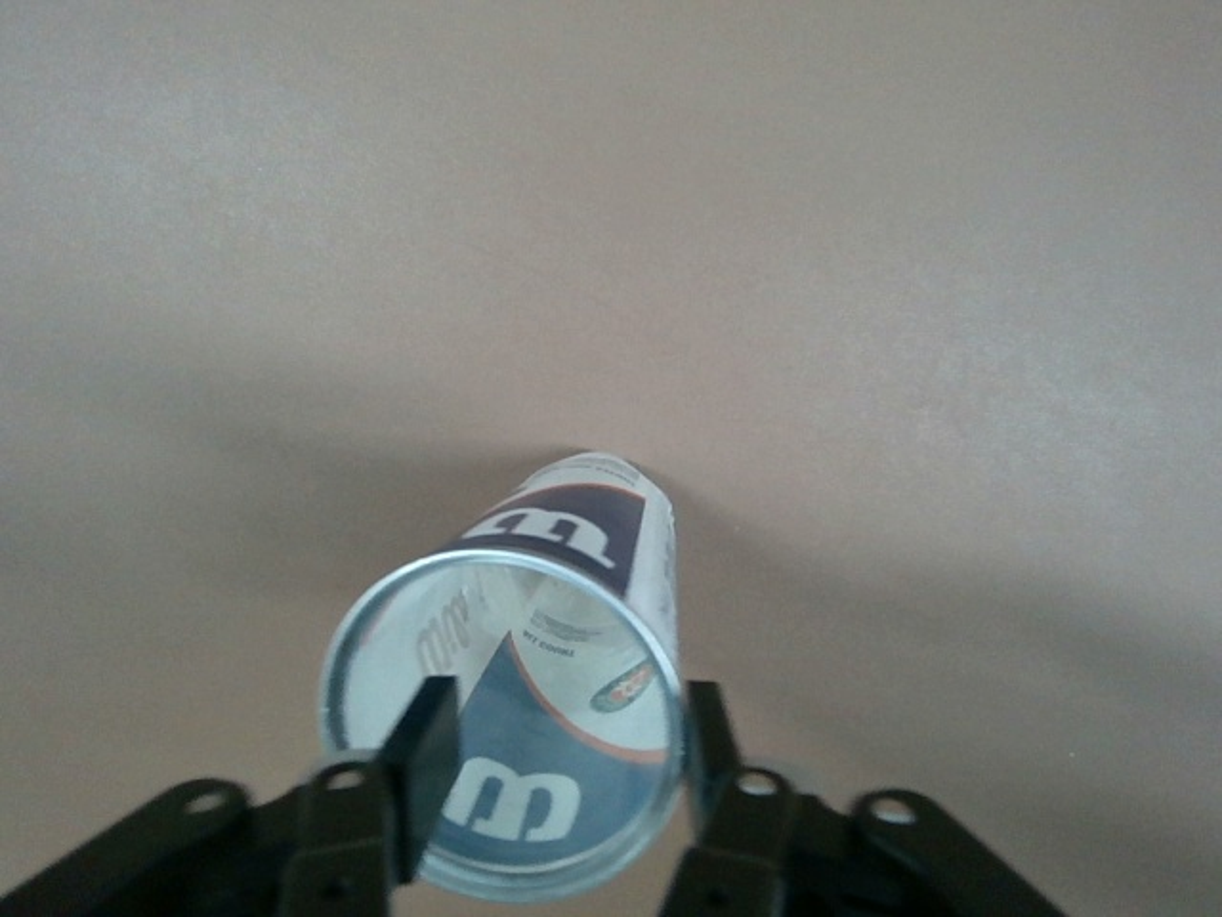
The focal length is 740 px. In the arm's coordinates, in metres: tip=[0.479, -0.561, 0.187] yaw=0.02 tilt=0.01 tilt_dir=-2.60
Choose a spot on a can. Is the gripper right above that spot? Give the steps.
Can: pixel (545, 606)
Going straight down, the gripper lands at: (577, 701)
Offset right in the picture ~ -0.013 m
Offset up in the picture ~ 0.011 m
Picture right, in the arm's axes = (cos(yaw), sin(yaw)) = (cos(0.02), sin(0.02)) = (1.000, 0.020)
Picture up, in the arm's axes = (-sin(yaw), cos(yaw)) = (-0.020, 1.000)
Move = offset right * picture right + offset up * picture up = -0.013 * (1.000, 0.020) + 0.011 * (-0.020, 1.000) = (-0.013, 0.011) m
Target = tip + move = (0.479, -0.561) + (-0.013, 0.011) = (0.466, -0.550) m
Length of the move = sqrt((-0.013)**2 + 0.011**2) = 0.017 m
Lined up (within 0.02 m)? 0.017 < 0.02, so yes
